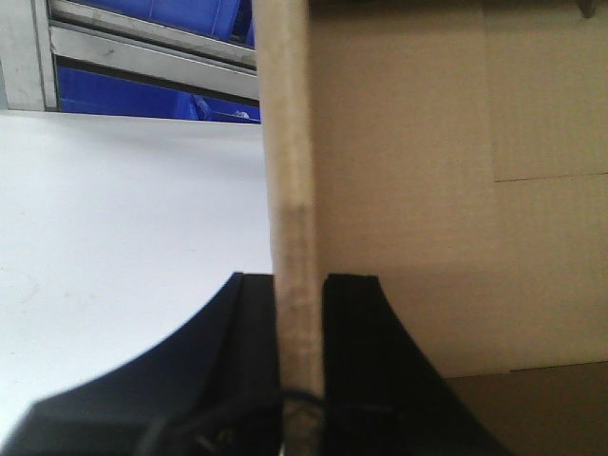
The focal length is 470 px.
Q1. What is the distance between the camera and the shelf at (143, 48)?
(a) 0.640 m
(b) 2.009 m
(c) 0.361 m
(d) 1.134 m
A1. (a) 0.640 m

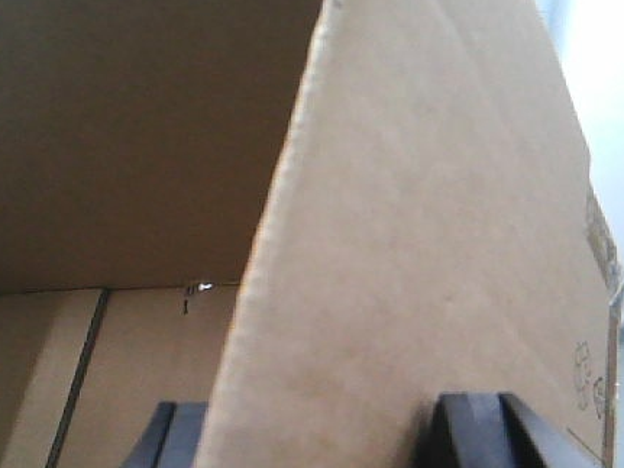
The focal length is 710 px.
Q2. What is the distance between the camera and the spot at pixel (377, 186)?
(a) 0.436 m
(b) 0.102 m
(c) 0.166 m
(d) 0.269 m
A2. (b) 0.102 m

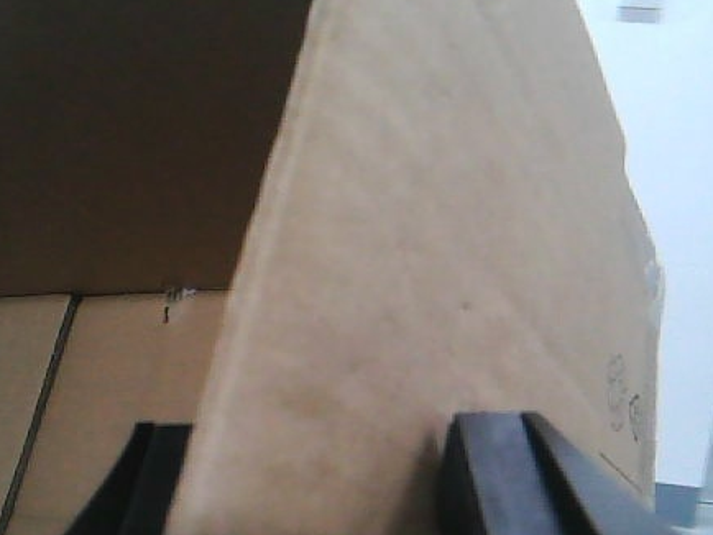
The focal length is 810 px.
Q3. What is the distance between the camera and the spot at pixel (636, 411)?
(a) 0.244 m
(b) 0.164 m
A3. (a) 0.244 m

